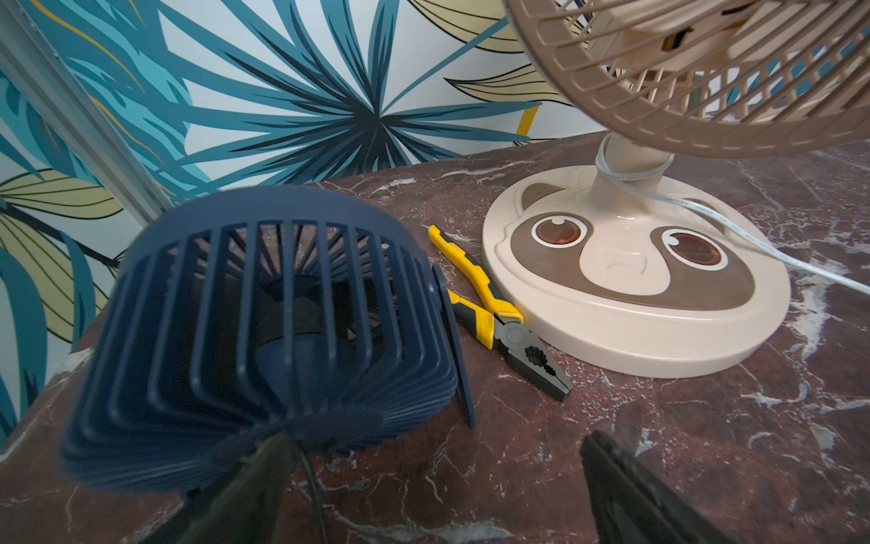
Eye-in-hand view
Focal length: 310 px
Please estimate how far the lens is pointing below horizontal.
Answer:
45°
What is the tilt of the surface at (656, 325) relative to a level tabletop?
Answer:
14°
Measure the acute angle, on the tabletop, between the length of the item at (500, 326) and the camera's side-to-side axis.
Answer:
63°
